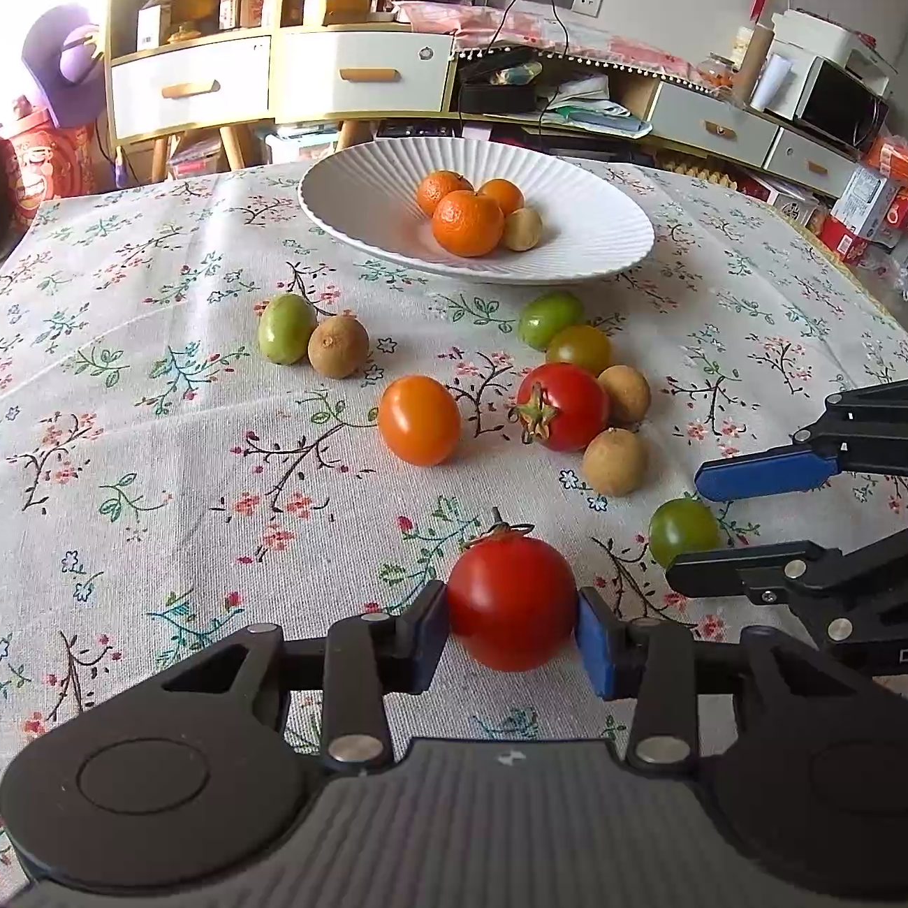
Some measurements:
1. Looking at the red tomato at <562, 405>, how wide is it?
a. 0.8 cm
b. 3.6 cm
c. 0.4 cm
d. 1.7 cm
b. 3.6 cm
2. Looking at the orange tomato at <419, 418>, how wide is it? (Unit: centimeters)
3.0 cm.
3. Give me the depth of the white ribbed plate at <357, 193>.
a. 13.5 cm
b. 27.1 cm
b. 27.1 cm
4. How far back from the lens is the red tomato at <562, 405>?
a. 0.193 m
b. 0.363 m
a. 0.193 m
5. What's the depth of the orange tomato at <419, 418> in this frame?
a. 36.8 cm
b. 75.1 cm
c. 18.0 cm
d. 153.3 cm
c. 18.0 cm
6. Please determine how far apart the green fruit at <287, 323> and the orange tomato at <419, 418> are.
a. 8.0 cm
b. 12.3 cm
a. 8.0 cm
